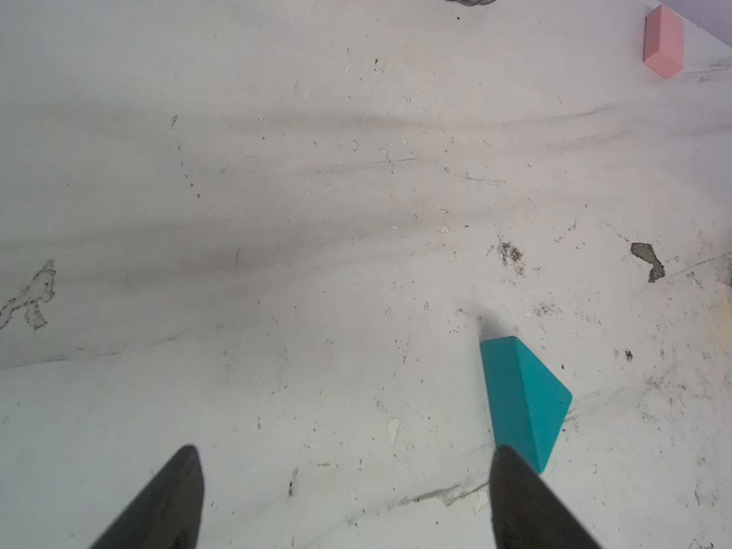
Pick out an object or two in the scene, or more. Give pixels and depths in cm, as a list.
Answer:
- teal triangle (524, 397): 21.5 cm

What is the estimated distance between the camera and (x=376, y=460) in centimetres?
21.0

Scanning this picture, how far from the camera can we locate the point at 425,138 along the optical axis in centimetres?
26.4

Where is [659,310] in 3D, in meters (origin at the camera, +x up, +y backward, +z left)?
(-0.021, -0.306, -0.201)

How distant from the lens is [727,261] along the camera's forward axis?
34.9 cm

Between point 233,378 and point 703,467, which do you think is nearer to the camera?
point 233,378

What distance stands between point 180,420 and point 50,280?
7.6 cm

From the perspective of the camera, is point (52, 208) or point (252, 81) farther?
point (252, 81)

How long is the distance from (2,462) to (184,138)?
14.2 cm

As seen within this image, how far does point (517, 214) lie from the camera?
0.277 meters

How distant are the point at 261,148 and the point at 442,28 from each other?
165 millimetres

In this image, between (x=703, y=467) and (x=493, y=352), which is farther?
(x=703, y=467)

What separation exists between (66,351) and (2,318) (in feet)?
0.086

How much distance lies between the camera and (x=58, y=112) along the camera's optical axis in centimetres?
18.8

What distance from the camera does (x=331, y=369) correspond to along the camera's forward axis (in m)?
0.211

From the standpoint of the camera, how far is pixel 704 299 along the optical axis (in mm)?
327

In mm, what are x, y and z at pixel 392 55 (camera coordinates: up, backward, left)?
(134, -269, -17)

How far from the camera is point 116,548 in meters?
0.070
